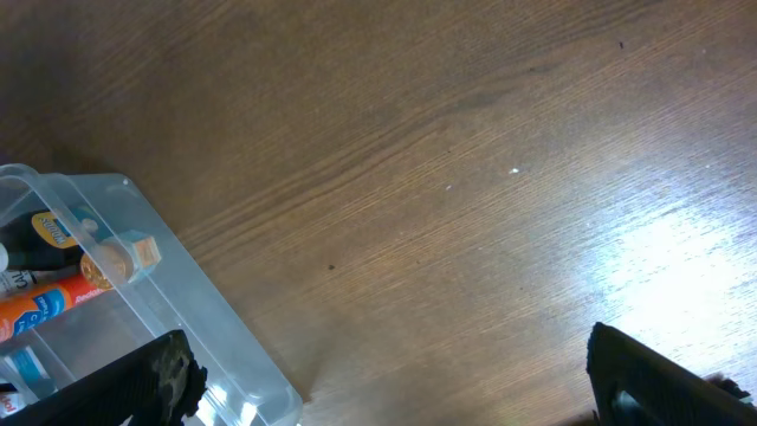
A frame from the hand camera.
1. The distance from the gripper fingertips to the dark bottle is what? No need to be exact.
34 cm
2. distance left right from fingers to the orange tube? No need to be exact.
left by 26 cm
